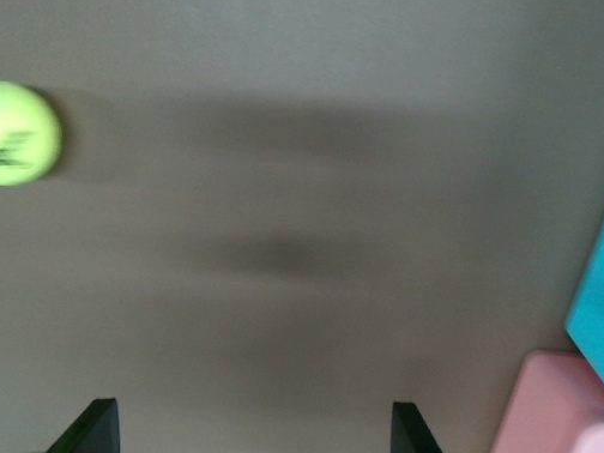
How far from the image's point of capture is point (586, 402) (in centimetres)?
33.5

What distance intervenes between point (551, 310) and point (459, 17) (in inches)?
9.75

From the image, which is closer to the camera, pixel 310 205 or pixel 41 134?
pixel 41 134

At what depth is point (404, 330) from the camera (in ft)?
1.296

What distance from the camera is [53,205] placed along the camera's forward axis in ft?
1.162

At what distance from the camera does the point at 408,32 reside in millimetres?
318

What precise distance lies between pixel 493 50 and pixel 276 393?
326 millimetres

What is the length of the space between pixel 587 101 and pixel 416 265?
0.169m

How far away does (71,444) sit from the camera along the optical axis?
117 mm

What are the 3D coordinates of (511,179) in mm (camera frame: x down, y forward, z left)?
(-35, 353, -157)

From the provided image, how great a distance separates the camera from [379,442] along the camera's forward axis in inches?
17.21

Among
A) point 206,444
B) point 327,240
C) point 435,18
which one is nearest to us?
point 435,18

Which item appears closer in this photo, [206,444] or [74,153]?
[74,153]

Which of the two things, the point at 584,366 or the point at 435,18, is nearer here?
the point at 435,18

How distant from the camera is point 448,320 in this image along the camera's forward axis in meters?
0.393

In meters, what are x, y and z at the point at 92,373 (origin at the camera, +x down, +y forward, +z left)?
(0.132, 0.406, 0.188)

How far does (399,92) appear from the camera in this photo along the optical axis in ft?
1.087

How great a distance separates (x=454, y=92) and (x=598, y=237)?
0.547 ft

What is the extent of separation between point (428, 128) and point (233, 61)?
146 millimetres

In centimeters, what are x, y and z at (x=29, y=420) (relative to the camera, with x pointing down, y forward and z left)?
(18.4, 42.4, 25.9)

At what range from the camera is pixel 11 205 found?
13.92 inches

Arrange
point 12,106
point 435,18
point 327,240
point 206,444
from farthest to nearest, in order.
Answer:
point 206,444 → point 327,240 → point 435,18 → point 12,106

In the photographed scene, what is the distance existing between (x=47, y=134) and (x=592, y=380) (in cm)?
43.7
